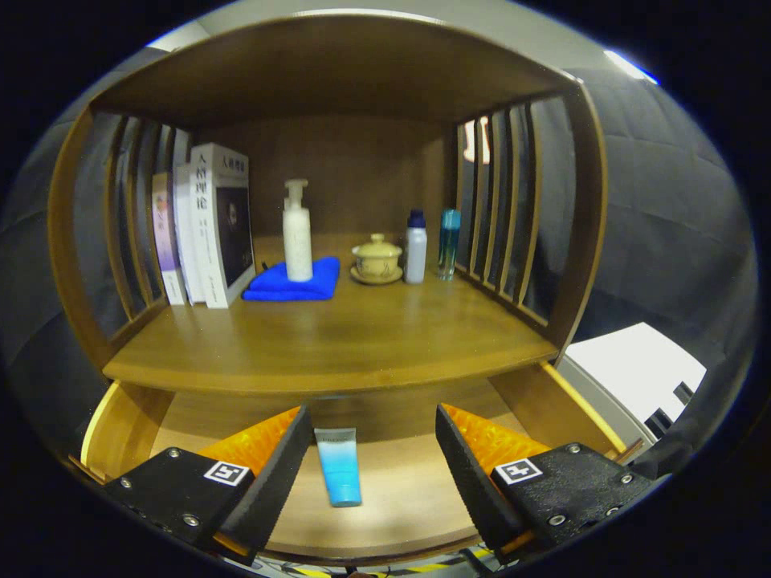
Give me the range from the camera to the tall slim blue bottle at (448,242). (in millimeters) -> Depth: 441mm.
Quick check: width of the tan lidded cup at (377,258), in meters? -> Somewhere near 0.078m.
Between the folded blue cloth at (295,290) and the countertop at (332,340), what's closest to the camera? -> The countertop, I think.
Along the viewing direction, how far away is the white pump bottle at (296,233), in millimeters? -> It's roughly 379mm from the lens.
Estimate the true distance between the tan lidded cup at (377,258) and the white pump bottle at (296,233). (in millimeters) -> About 133mm.
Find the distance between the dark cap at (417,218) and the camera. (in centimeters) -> That's 39.9cm.
